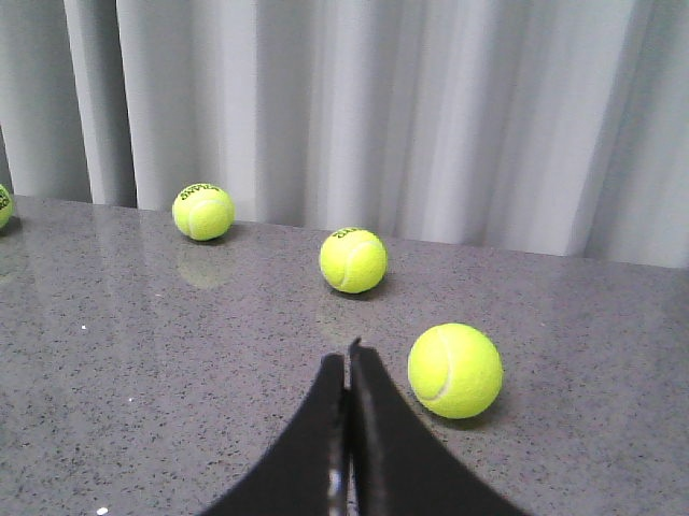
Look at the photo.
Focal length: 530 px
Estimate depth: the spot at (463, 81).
59.1 centimeters
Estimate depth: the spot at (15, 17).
63.0 centimeters
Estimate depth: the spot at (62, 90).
68.1 centimeters
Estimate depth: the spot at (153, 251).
59.1 centimeters
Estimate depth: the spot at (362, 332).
47.2 centimeters
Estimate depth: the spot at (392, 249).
63.8 centimeters
